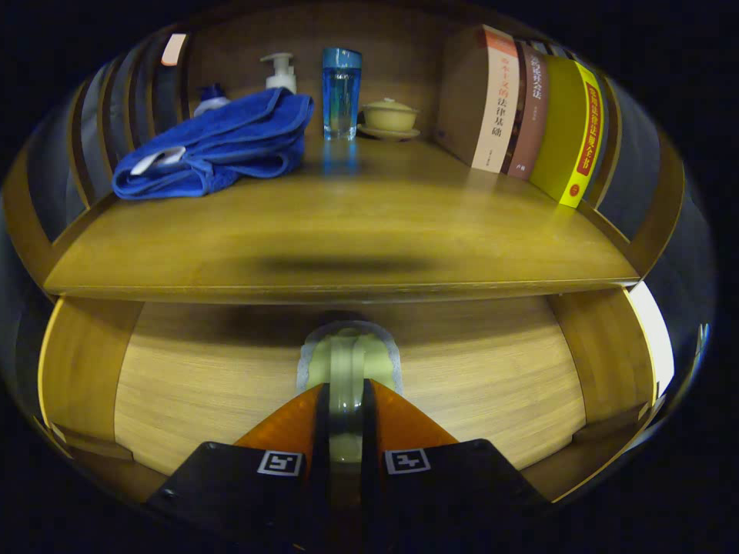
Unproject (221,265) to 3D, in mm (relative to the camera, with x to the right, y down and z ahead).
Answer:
(-69, -7, 103)

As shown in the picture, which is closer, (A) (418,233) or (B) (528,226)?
(A) (418,233)

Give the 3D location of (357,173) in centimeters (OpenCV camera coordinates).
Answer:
(-0.8, -10.0, 19.5)

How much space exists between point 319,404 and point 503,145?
32.8 cm

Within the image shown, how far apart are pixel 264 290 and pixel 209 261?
0.037 metres

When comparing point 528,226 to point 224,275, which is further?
point 528,226

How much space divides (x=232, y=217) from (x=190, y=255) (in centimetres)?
4.1

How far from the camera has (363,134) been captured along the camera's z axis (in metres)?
0.326

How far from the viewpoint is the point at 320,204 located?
14.9 centimetres

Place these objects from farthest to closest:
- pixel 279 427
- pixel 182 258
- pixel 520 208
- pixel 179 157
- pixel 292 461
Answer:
pixel 520 208
pixel 179 157
pixel 182 258
pixel 279 427
pixel 292 461

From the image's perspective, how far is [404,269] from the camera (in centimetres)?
11.2

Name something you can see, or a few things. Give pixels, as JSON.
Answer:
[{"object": "drawer", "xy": [461, 385]}]

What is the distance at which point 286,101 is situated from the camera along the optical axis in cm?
17.4

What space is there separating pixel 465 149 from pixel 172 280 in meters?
0.327

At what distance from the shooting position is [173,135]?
0.136 meters

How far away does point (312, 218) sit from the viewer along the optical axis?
13.6 centimetres

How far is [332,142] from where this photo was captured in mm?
293

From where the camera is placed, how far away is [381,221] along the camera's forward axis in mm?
139
